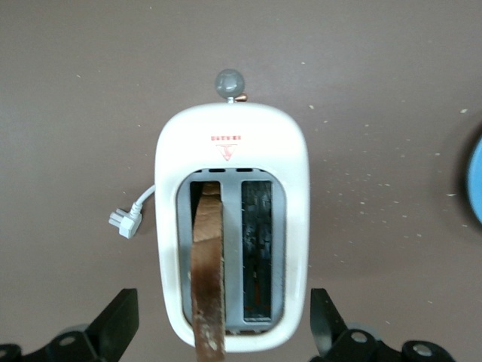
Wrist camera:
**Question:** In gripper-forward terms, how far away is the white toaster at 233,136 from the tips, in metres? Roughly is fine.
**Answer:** Approximately 0.07 metres.

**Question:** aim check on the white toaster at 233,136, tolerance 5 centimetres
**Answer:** nope

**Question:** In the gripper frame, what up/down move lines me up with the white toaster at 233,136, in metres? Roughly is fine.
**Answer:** 0.09 metres up.

